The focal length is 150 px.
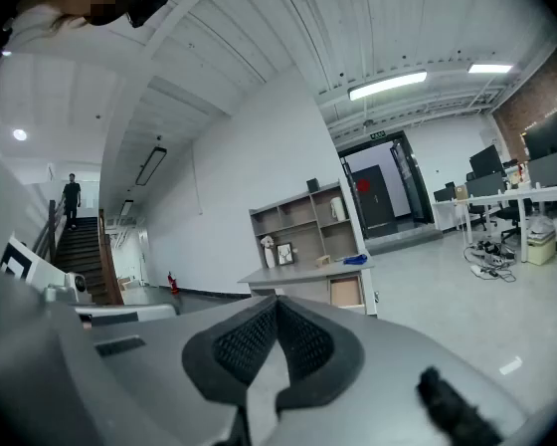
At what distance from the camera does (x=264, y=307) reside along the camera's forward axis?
0.305 ft

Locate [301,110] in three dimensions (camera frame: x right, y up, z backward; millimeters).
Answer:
(239, 1155, -1312)

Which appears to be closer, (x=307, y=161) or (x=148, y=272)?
(x=307, y=161)

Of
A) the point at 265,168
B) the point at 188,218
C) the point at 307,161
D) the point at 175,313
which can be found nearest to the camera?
the point at 175,313

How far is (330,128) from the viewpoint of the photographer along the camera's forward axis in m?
2.594

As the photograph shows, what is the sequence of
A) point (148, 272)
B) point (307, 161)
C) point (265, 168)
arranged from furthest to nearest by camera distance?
point (148, 272), point (265, 168), point (307, 161)

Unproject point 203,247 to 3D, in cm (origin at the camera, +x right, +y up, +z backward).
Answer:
(-113.7, -36.9, -211.5)

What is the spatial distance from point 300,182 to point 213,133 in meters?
1.614

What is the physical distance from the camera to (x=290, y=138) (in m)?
1.382

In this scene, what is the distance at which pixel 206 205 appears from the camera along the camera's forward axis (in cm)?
203.2

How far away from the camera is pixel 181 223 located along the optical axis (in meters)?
2.400

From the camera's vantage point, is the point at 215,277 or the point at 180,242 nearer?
the point at 215,277

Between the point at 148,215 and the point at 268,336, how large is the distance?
4753 millimetres

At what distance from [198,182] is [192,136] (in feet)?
2.855

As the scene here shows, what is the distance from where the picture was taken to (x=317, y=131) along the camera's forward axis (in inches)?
49.51

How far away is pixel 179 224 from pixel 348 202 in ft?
8.881

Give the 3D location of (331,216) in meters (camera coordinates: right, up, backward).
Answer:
(0.457, 0.056, -1.247)

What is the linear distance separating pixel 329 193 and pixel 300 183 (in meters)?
0.284

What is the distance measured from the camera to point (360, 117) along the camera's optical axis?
2.302m

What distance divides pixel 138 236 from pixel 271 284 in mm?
5322

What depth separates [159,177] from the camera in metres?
2.830

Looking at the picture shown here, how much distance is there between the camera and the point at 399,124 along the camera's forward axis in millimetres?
2470
